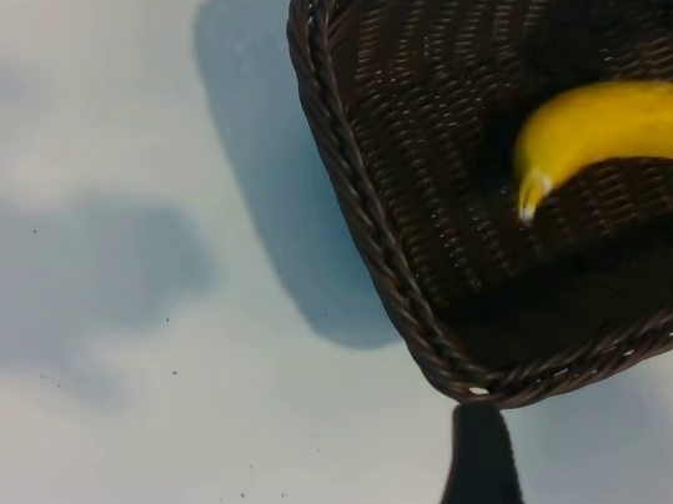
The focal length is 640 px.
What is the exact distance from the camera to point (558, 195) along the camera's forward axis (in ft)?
1.26

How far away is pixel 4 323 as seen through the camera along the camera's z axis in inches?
13.10

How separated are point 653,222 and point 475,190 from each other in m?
0.11

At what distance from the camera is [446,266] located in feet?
1.19

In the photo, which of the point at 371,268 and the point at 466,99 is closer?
the point at 371,268

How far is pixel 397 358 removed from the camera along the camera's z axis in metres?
0.36

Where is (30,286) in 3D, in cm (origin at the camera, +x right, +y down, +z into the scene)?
(-15.4, 1.7, 33.8)

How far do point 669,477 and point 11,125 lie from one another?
1.372 feet

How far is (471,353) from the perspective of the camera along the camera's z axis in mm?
304

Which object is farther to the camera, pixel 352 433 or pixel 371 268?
pixel 352 433

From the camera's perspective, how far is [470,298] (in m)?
0.36

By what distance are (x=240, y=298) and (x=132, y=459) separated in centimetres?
9.4

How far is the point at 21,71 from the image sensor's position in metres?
0.36

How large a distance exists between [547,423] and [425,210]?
0.14 meters

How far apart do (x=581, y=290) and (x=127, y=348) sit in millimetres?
240

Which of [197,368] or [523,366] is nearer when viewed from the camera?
[523,366]

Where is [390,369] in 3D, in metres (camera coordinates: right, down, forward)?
(0.030, 0.066, 0.361)

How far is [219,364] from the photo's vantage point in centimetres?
34.6

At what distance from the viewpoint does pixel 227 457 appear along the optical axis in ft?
1.11

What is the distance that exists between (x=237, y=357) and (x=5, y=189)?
14.8 cm

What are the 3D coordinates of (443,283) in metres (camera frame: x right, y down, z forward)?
(0.060, 0.018, 0.362)
